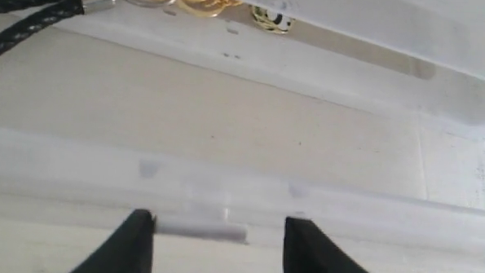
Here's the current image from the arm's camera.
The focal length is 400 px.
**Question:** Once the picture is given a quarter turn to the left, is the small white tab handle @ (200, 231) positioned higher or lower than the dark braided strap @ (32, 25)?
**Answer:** higher

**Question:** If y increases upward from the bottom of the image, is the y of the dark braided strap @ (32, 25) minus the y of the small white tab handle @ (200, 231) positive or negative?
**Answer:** positive

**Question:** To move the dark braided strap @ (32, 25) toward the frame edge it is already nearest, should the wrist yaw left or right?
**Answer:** right

